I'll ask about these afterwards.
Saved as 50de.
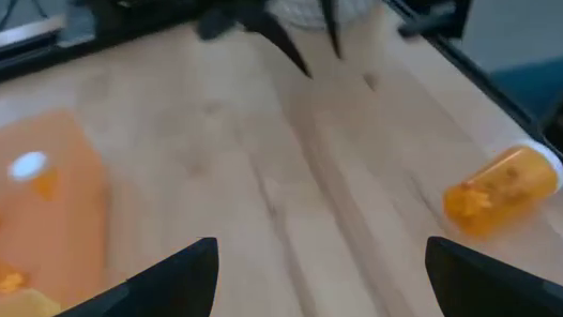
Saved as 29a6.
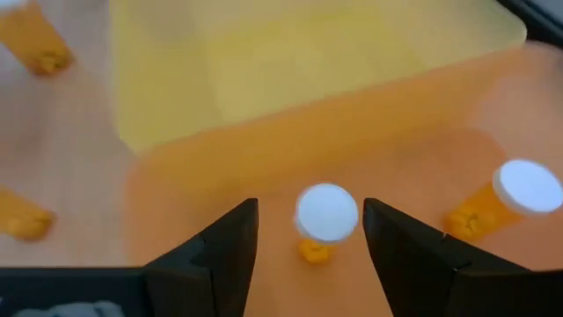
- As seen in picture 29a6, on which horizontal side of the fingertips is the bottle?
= left
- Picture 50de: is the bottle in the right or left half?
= right
